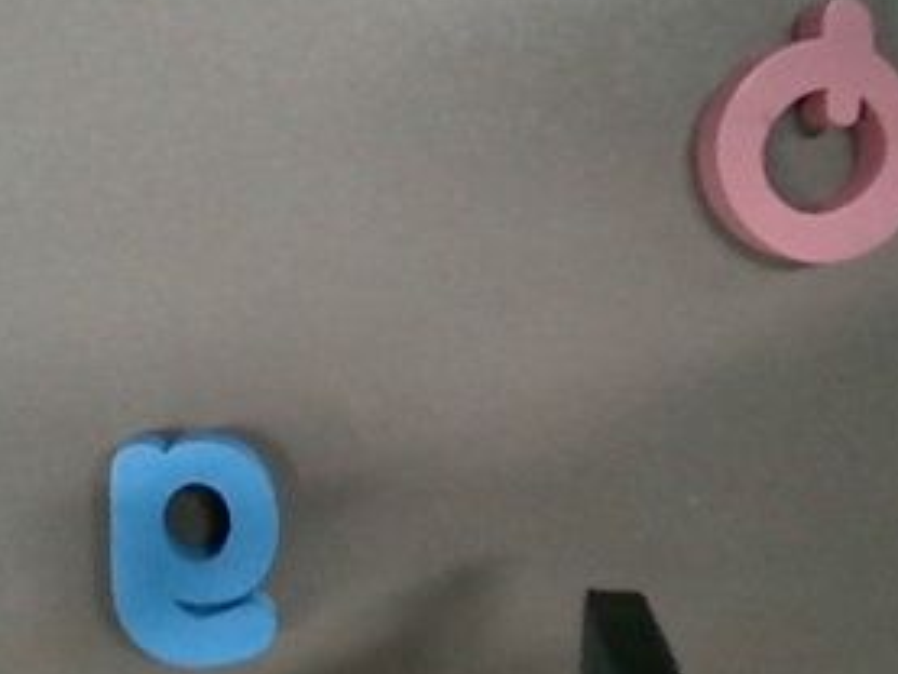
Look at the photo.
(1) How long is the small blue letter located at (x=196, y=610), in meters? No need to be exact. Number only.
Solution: 0.03
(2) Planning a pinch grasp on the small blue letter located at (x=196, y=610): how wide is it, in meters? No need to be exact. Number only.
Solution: 0.02
